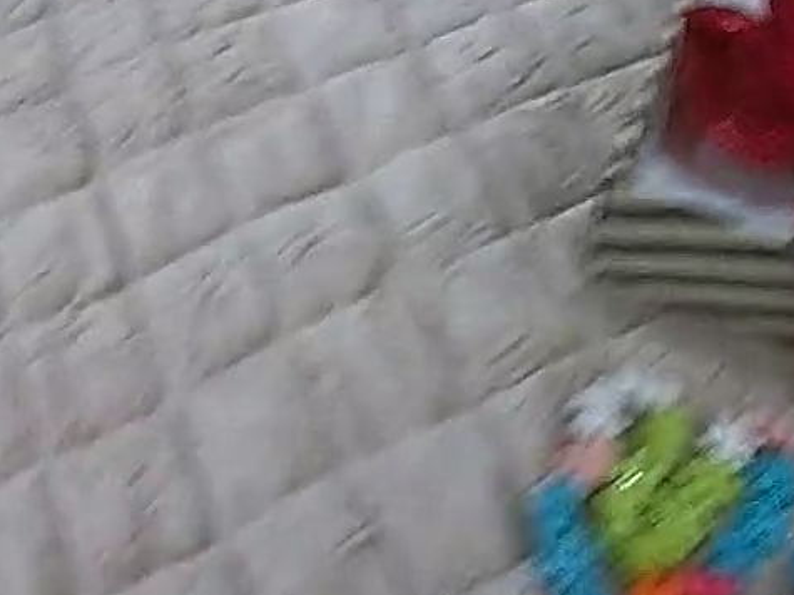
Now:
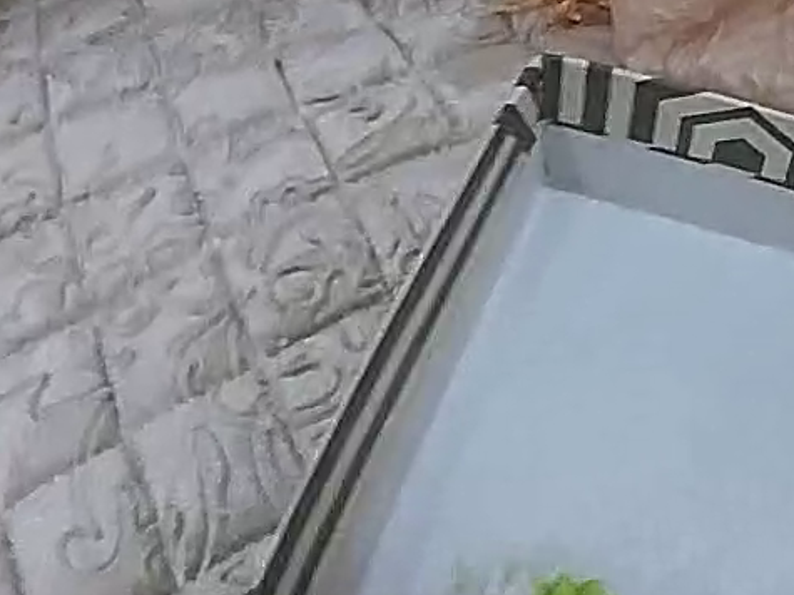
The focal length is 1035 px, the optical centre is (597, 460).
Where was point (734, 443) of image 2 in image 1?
out of view
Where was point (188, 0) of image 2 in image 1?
out of view
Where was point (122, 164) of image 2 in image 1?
out of view
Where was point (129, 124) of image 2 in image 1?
out of view
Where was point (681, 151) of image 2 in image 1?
out of view
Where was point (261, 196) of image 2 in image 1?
out of view
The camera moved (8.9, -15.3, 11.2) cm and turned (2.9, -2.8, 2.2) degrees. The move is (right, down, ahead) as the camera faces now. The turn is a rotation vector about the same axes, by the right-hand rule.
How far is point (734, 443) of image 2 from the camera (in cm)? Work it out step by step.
Same point in image 1: out of view, so can't triangulate
Depth by eye ≈ 19.6 cm
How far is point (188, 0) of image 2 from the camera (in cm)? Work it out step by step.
Same point in image 1: out of view, so can't triangulate
Depth by eye ≈ 27.4 cm
